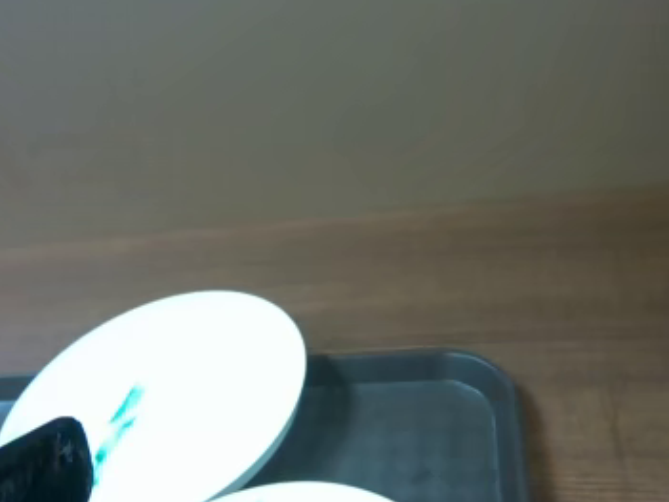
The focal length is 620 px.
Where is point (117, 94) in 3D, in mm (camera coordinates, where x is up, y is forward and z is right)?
(156, 627, -214)

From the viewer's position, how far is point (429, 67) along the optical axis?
1.837ft

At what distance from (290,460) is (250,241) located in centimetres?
30.7

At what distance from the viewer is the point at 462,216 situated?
0.586 meters

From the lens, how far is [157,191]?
67.6cm

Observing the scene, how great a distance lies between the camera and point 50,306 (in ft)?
1.920

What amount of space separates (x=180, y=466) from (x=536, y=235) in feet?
1.116

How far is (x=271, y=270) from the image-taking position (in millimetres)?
564

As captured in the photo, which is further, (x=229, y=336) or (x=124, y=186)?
(x=124, y=186)

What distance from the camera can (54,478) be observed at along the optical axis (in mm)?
90

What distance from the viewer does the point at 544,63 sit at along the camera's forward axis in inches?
21.25

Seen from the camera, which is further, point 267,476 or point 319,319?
point 319,319

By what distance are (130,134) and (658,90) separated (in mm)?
516

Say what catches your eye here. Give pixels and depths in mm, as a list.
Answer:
- tray (431, 426): 353 mm
- back plate (174, 397): 406 mm

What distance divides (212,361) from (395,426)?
0.444ft

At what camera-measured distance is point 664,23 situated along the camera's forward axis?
50.5 centimetres

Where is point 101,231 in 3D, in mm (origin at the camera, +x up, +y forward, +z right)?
(22, 714, -257)

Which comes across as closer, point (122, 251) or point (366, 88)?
point (366, 88)
